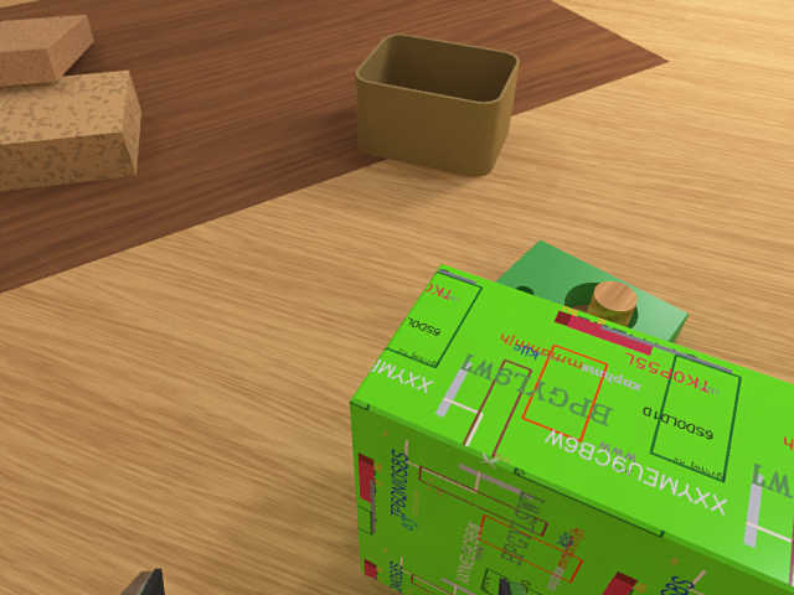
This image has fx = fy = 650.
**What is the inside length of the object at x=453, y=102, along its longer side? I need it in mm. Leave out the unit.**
77

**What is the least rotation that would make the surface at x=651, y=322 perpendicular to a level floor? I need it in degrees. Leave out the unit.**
90

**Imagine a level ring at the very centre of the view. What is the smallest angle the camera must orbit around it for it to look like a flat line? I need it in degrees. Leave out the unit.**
46

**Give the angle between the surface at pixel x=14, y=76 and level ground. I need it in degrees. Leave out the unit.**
76

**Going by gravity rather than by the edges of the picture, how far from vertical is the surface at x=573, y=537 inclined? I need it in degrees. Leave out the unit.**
0

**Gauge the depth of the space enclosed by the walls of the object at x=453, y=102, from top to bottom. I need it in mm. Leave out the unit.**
43

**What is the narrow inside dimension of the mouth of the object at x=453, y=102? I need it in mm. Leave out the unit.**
58

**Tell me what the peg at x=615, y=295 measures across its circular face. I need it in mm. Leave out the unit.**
14

